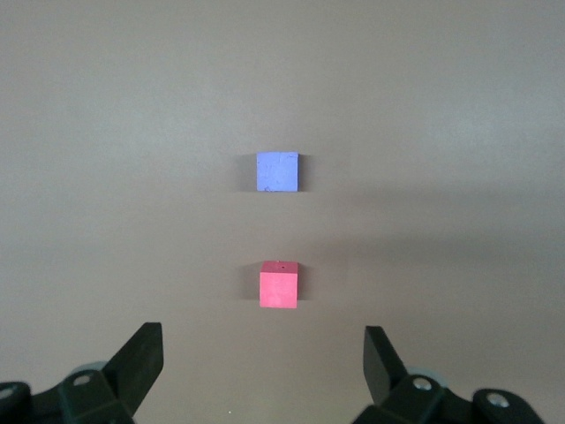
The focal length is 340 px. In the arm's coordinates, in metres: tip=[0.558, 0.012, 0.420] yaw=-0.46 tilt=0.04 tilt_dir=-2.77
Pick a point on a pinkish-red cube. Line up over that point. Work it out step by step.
Pinkish-red cube: at (279, 276)
Going straight down, the gripper lands at: (287, 222)
Error right in the image ≈ -0.011 m
Error up in the image ≈ -0.078 m
Image right, in the arm's axes = (cos(yaw), sin(yaw)) = (cos(-0.46), sin(-0.46)) = (0.896, -0.444)
Image up, in the arm's axes = (-sin(yaw), cos(yaw)) = (0.444, 0.896)
Move = error right * image right + error up * image up = -0.011 * (0.896, -0.444) + (-0.078) * (0.444, 0.896) = (-0.044, -0.065) m
Target = tip + move = (0.558, 0.012) + (-0.044, -0.065) = (0.514, -0.053) m
Length of the move = sqrt((-0.044)^2 + (-0.065)^2) = 0.078 m
Lined up already (within 0.02 m)? 0.078 >= 0.02, so no
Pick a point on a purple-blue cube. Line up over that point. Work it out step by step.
Purple-blue cube: at (277, 167)
Going straight down, the gripper lands at: (287, 222)
Error right in the image ≈ -0.011 m
Error up in the image ≈ 0.092 m
Image right, in the arm's axes = (cos(yaw), sin(yaw)) = (cos(-0.46), sin(-0.46)) = (0.896, -0.444)
Image up, in the arm's axes = (-sin(yaw), cos(yaw)) = (0.444, 0.896)
Move = error right * image right + error up * image up = -0.011 * (0.896, -0.444) + 0.092 * (0.444, 0.896) = (0.031, 0.087) m
Target = tip + move = (0.558, 0.012) + (0.031, 0.087) = (0.589, 0.099) m
Length of the move = sqrt(0.031^2 + 0.087^2) = 0.092 m
Lined up already (within 0.02 m)? 0.092 >= 0.02, so no
